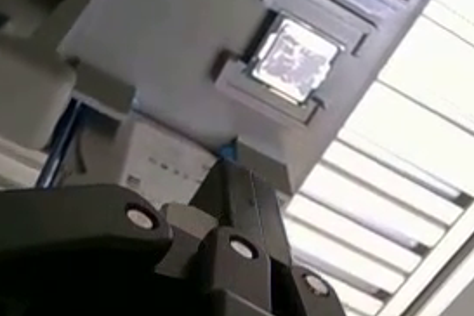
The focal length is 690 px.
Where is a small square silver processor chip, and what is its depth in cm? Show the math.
Location: (292, 63)
Endpoints: (262, 41), (325, 79)
Size in pixels = √((325 - 262)² + (79 - 41)²) = 74 px
Actual size ≈ 3.6 cm
Distance = focal length × actual size / size in pixels = 690 × 3.6 / 74 = 33.6 cm
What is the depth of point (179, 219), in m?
0.128
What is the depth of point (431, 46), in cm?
35.1
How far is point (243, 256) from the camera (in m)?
0.117
